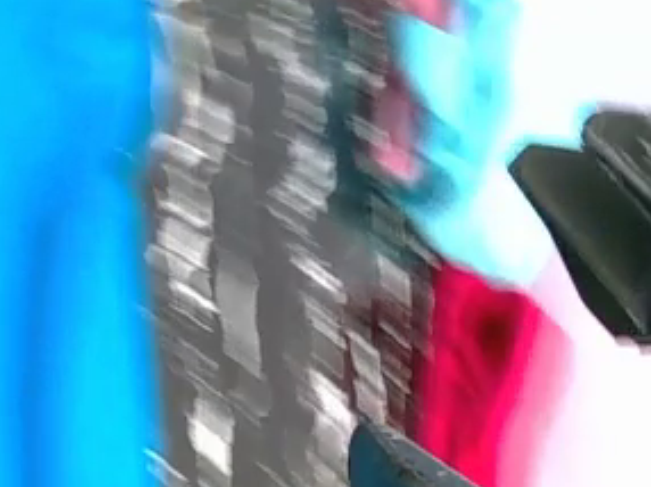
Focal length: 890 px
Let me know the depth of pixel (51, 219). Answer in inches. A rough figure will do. 12
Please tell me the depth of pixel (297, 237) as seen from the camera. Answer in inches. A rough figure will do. 20
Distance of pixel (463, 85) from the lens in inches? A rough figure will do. 25
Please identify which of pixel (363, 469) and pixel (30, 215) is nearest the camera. pixel (363, 469)
